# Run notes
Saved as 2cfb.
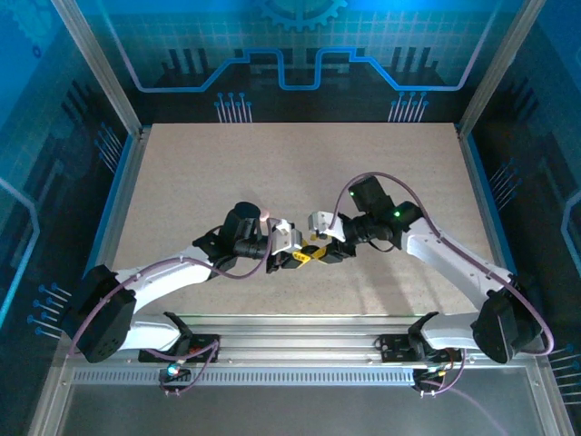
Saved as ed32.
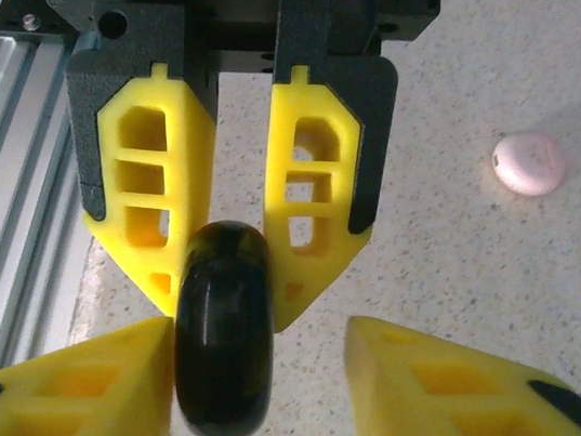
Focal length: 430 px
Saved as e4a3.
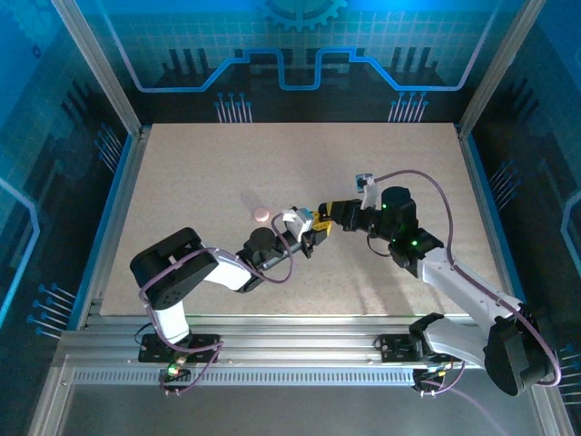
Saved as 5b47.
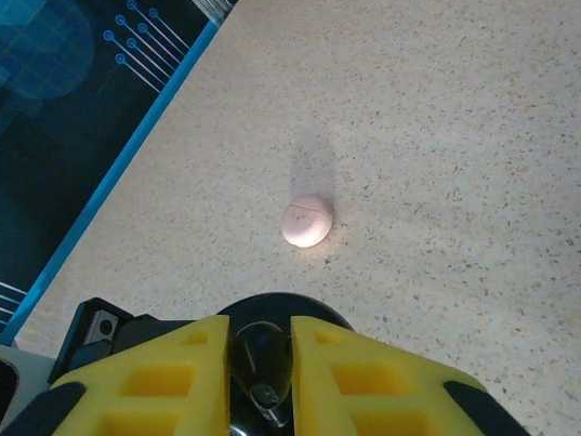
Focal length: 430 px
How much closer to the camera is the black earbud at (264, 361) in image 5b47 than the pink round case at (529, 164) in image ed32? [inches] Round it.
8 inches
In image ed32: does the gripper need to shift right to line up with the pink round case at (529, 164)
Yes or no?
yes
